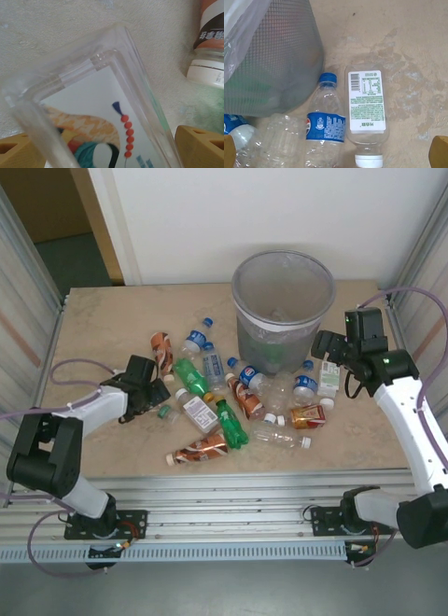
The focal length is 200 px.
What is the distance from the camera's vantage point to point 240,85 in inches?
6.80

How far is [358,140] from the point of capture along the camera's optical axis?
29.1 centimetres

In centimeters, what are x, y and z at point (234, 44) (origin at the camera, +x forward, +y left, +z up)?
(12.6, 6.7, 2.6)

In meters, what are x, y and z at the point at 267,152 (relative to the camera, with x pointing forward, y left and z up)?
(0.290, 0.100, -0.100)

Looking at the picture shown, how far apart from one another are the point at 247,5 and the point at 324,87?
0.755ft

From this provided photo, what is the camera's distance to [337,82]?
0.363 meters

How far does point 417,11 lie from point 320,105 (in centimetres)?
26.2

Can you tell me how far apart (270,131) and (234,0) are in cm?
23.1

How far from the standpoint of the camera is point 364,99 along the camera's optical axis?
1.010ft

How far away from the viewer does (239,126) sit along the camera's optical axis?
31.4 centimetres

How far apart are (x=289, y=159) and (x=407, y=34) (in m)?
0.299

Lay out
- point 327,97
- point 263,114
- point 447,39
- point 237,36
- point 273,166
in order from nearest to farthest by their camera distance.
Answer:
point 237,36
point 273,166
point 263,114
point 327,97
point 447,39

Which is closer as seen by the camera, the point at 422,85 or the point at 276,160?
the point at 276,160

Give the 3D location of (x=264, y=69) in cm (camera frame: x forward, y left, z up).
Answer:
(18.1, 6.7, 1.3)

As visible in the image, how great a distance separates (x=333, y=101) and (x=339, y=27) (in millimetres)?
161

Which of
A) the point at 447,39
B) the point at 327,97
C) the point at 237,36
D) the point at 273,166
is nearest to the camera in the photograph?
the point at 237,36

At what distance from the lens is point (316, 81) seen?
344 millimetres

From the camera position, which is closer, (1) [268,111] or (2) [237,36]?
(2) [237,36]

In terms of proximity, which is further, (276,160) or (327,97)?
(327,97)

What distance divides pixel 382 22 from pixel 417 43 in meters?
0.077

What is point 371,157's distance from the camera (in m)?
0.282

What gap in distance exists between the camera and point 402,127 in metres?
0.328

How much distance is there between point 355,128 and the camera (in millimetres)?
295
